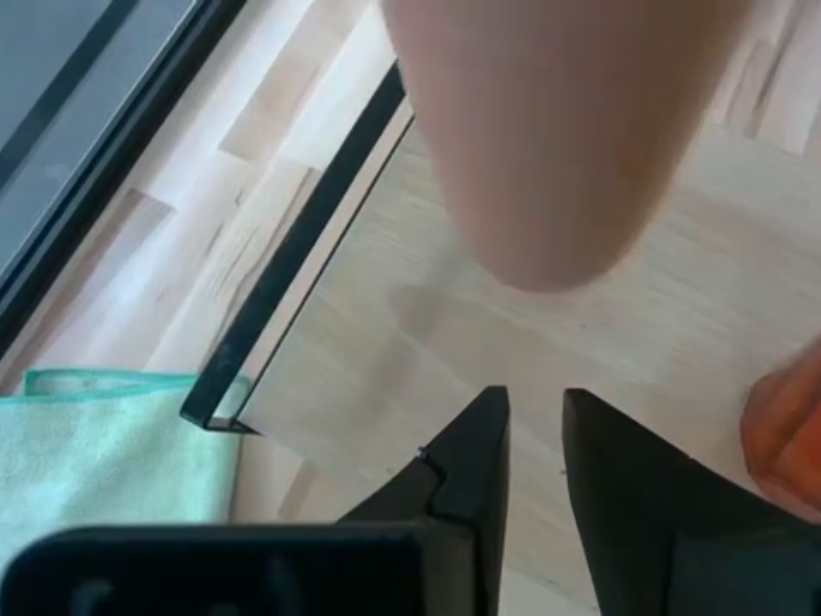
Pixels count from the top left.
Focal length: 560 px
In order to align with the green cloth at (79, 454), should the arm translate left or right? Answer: left
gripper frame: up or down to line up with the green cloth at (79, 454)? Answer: down
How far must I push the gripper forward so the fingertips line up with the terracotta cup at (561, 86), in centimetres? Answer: 1.9 centimetres
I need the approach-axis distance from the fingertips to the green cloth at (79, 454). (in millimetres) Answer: 207 millimetres
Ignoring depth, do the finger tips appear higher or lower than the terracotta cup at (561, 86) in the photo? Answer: lower
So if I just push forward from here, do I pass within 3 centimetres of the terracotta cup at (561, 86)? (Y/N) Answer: N
